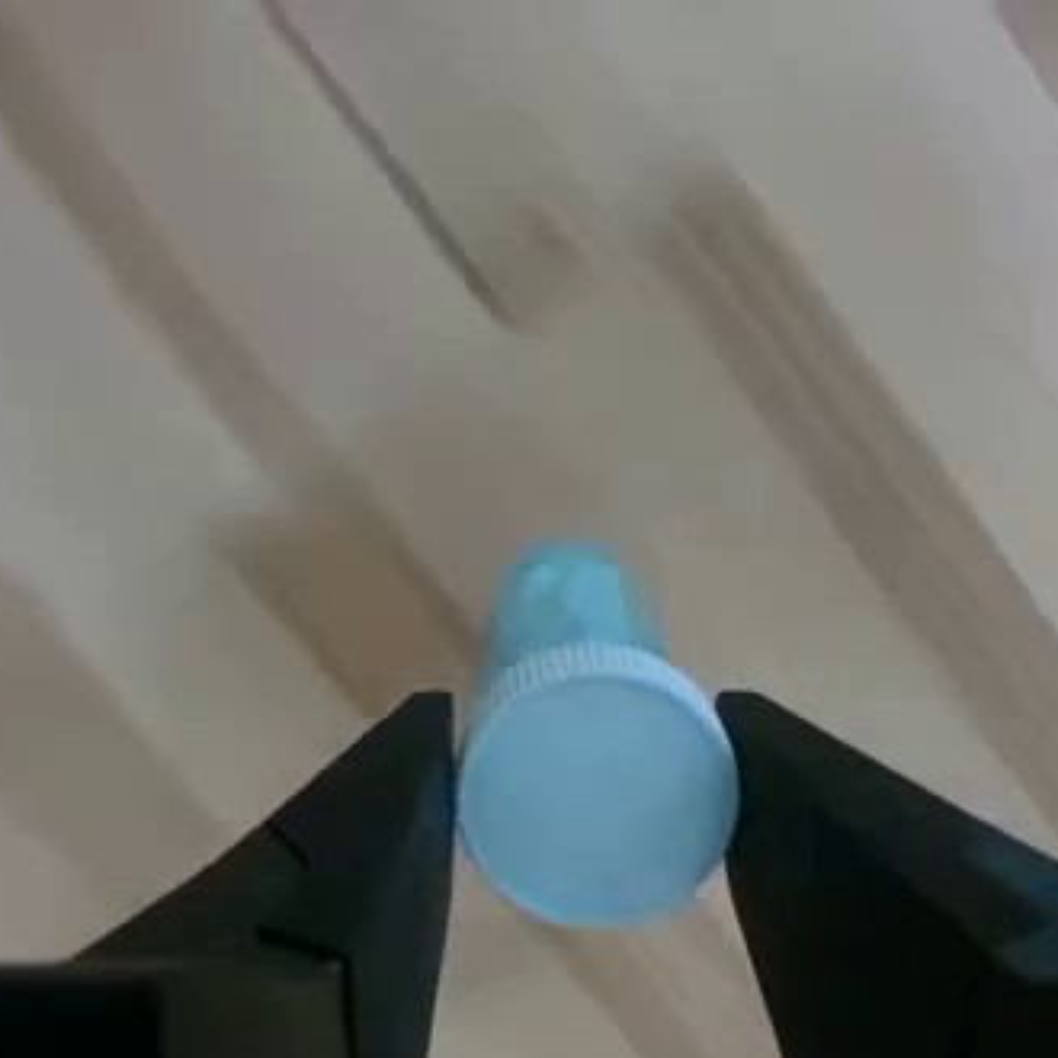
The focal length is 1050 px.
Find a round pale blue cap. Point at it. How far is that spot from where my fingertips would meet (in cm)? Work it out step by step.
Where the fingertips would meet: pixel (616, 748), depth ≈ 10.9 cm
Round pale blue cap: pixel (597, 767), depth ≈ 9.5 cm
Ahead = object depth − fingertip depth = 9.5 − 10.9 = -1.4 cm
Right of the fingertips ≈ -0.3 cm
Down from the fingertips ≈ -0.1 cm
Total distance = √(ahead² + right² + down²) = √((-1.4)² + (-0.3)² + (-0.1)²) = 1.4 cm
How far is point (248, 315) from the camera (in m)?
0.168
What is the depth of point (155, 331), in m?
0.168
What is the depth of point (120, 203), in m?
0.166
